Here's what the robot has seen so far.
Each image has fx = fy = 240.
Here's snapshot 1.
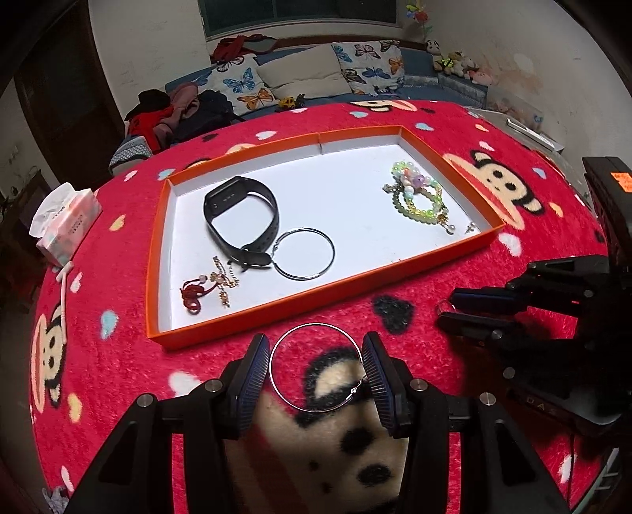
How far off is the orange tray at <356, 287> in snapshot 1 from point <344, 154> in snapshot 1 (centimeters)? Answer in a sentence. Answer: Measured point to point, point <344, 154> in snapshot 1 and the orange tray at <356, 287> in snapshot 1 are 19.0 cm apart.
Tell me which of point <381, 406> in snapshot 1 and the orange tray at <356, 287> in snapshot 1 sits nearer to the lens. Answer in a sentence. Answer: Of point <381, 406> in snapshot 1 and the orange tray at <356, 287> in snapshot 1, the one in front from the camera's view is point <381, 406> in snapshot 1.
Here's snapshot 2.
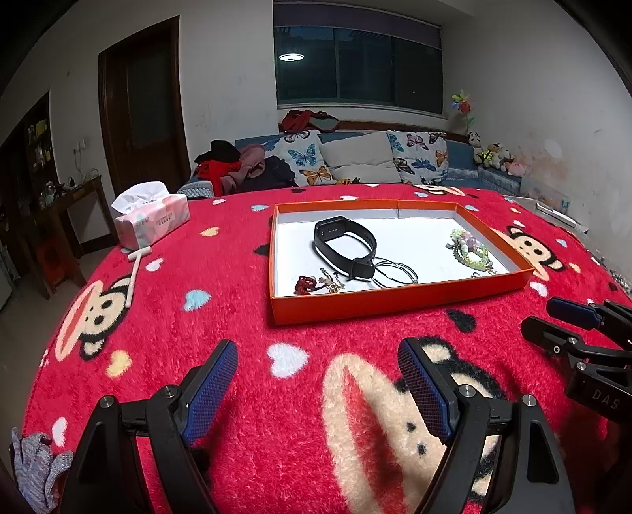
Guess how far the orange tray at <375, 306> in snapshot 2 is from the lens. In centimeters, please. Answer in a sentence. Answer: The orange tray at <375, 306> in snapshot 2 has a depth from the camera of 19.0 cm.
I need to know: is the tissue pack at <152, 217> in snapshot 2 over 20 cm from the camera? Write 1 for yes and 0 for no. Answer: 1
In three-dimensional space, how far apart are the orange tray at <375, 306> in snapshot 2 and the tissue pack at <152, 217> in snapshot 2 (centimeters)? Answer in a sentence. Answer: A straight line from the orange tray at <375, 306> in snapshot 2 to the tissue pack at <152, 217> in snapshot 2 would be 34.5 cm long.
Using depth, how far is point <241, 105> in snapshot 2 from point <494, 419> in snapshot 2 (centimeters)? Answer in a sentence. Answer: The direct distance between point <241, 105> in snapshot 2 and point <494, 419> in snapshot 2 works out to 214.7 cm.
